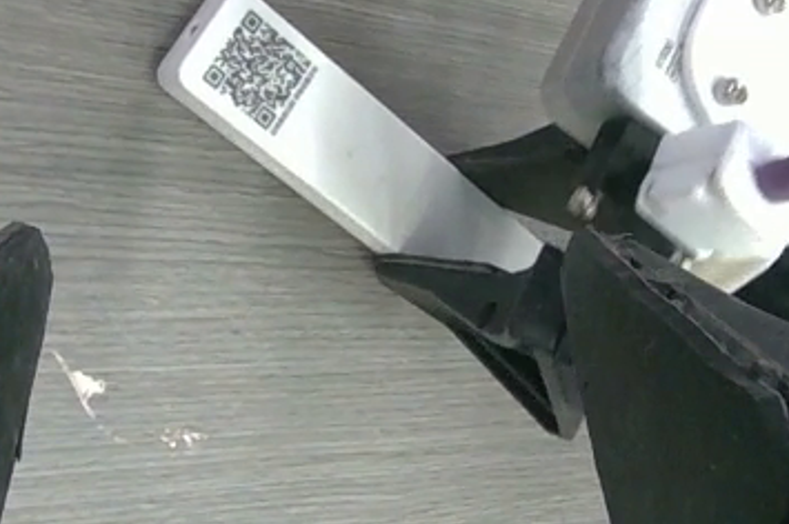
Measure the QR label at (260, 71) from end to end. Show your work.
Actual size ≈ 2.6 cm
Edge pixels: (225, 46), (298, 97)
Size in pixels = √((298 − 225)² + (97 − 46)²) = 89 px
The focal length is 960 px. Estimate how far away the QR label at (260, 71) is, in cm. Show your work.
Depth = focal length × actual size ÷ size in pixels = 960 × 2.6 ÷ 89 = 28.0 cm
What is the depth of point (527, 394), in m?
0.290
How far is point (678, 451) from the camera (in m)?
0.103
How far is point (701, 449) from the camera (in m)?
0.098
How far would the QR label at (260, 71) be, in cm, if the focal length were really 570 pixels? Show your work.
Depth = focal length × actual size ÷ size in pixels = 570 × 2.6 ÷ 89 = 16.7 cm
